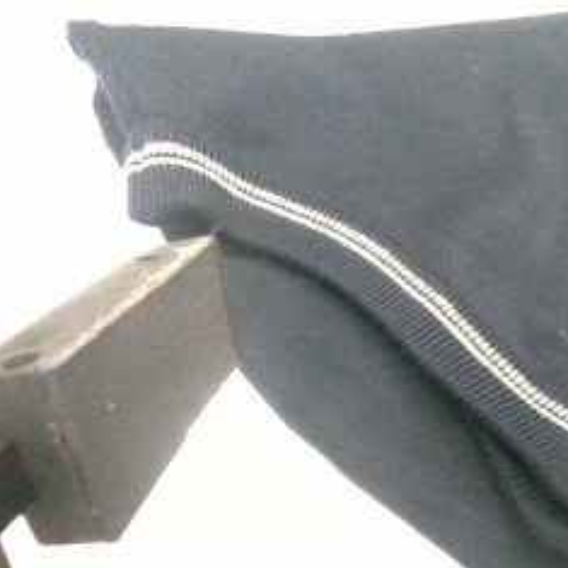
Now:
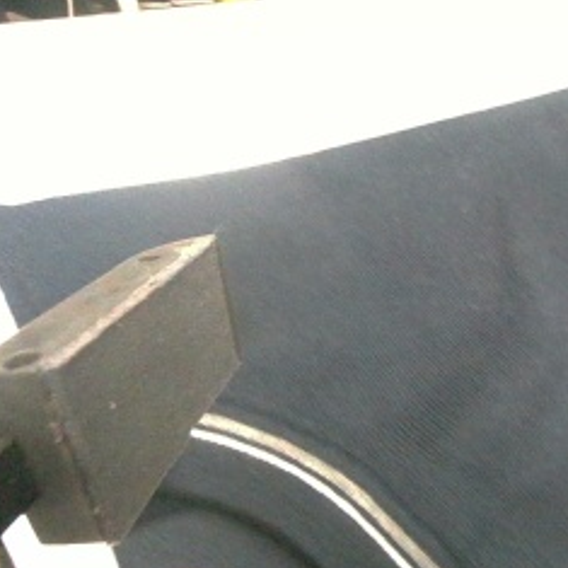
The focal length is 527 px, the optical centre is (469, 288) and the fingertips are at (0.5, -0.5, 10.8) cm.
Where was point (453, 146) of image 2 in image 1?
[467, 44]
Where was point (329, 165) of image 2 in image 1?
[361, 45]
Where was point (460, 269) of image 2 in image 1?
[469, 128]
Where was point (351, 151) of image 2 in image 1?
[379, 37]
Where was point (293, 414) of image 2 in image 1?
[329, 199]
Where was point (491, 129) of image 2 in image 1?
[501, 35]
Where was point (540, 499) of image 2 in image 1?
[527, 274]
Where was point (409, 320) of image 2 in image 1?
[424, 155]
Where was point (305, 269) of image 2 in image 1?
[338, 114]
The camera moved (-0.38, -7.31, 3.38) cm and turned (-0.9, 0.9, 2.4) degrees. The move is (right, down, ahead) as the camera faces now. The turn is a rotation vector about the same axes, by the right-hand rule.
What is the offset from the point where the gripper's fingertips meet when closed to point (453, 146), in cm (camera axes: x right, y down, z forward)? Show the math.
In image 1: (467, 44)
Lens distortion: small
Corrected for the turn = (467, 44) rotated by (0.9, -0.9, -2.4) degrees = (448, 34)
Shift in y = 34 - 146 = -112 px
Pixels from centre = 34 - 288 = -254 px
Depth = (focal length * move down - pixels from centre * move ahead) / shift = (527 * (-7.31) - (-254) * 3.38) / (-112) = (-3852.37 - (-858.52)) / (-112) = -2993.85 / (-112) = 26.7 cm
Right of the camera = (x - centre x) * depth / focal length = (453 - 469) * 26.7 / 527 = -0.8 cm
Down from the camera = (y - centre y) * depth / focal length = (146 - 288) * 26.7 / 527 = -7.2 cm
From the fingertips = (right, down, depth) - fingertips = (-0.8, -7.2, 26.7) - (0.5, -0.5, 10.8) = (-1.3, -6.7, 15.9) cm
Would the fingertips close on that exact spot? no
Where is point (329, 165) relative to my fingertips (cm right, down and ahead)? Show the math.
In image 1: (361, 45)
Lens distortion: small
Corrected for the turn = (361, 45) rotated by (0.9, -0.9, -2.4) degrees = (341, 39)
Shift in y = 39 - 165 = -126 px
Pixels from centre = 39 - 288 = -249 px
Depth = (focal length * move down - pixels from centre * move ahead) / shift = (527 * (-7.31) - (-249) * 3.38) / (-126) = (-3852.37 - (-841.62)) / (-126) = -3010.75 / (-126) = 23.9 cm
Right of the camera = (x - centre x) * depth / focal length = (329 - 469) * 23.9 / 527 = -6.3 cm
Down from the camera = (y - centre y) * depth / focal length = (165 - 288) * 23.9 / 527 = -5.6 cm
From the fingertips = (right, down, depth) - fingertips = (-6.3, -5.6, 23.9) - (0.5, -0.5, 10.8) = (-6.8, -5.1, 13.1) cm
Would the fingertips close on that exact spot? no
